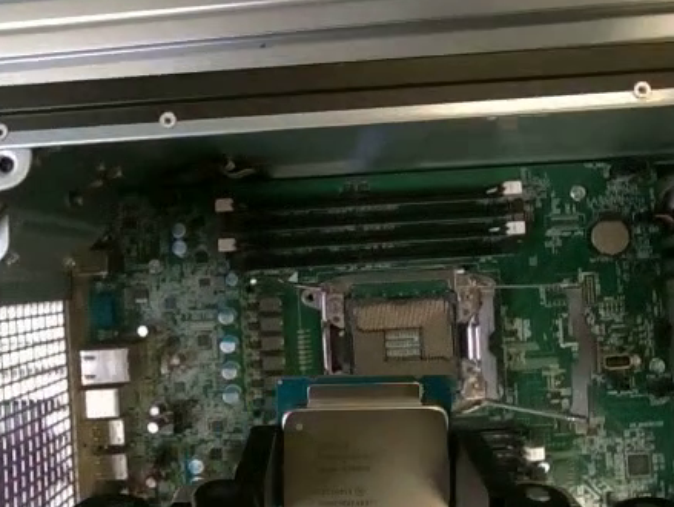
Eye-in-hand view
Depth check: which is nearer the camera, the spot at (36, 384) or the spot at (668, 280)? Tell me briefly.
Should be the spot at (36, 384).

In terms of depth, which comes first from the camera: the spot at (449, 188) or the spot at (97, 159)? Tell me briefly.
Closer: the spot at (97, 159)

How far is the spot at (152, 332) from where the picture was taken? Tell me briefly.
The depth is 32.7 centimeters.

Is the spot at (373, 337) out past 50 centimeters from the camera?
Nope.

Report the depth value at the spot at (252, 371). Tell me briefly.
About 32.6 centimeters from the camera.

Distance from the spot at (373, 337) to the spot at (449, 188)? Tell me briefly.
9.0 centimeters or so.

